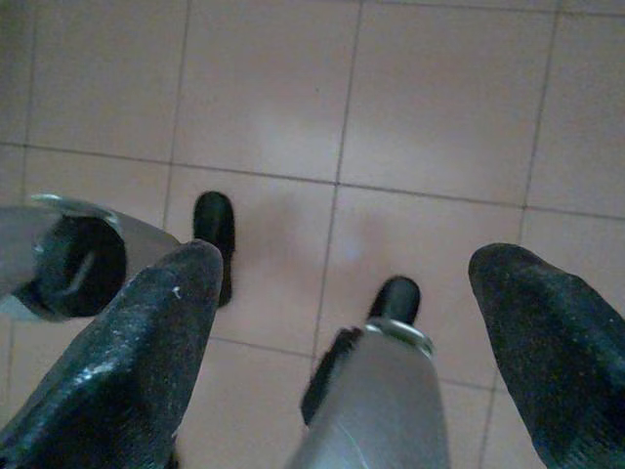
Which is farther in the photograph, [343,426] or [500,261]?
[343,426]

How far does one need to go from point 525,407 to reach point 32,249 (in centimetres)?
30.9

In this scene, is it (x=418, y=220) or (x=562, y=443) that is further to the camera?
(x=418, y=220)

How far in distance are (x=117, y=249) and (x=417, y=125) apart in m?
0.481

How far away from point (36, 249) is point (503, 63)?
0.644m

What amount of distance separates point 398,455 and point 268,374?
564 millimetres

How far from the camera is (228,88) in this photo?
66.1 cm

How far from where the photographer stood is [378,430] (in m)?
0.160

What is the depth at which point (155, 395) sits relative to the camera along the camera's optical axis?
2.54 inches

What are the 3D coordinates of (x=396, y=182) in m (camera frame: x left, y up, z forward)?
(-0.131, 0.075, 0.634)

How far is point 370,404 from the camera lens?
0.178 meters

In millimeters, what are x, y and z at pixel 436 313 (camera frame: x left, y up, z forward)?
(-195, -134, 635)

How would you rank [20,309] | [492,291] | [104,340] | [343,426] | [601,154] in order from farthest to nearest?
1. [601,154]
2. [20,309]
3. [343,426]
4. [492,291]
5. [104,340]

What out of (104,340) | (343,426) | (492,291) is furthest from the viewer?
(343,426)

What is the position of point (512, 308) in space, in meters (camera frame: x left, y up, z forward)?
(-0.040, -0.016, 0.081)

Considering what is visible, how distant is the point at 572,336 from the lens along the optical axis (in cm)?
6.3

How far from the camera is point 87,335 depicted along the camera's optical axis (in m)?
0.062

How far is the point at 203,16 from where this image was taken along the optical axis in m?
0.660

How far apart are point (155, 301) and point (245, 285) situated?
0.620m

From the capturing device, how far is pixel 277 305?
669mm

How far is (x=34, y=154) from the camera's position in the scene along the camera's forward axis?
723 millimetres

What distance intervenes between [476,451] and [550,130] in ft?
1.698

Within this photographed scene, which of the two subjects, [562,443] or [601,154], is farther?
[601,154]
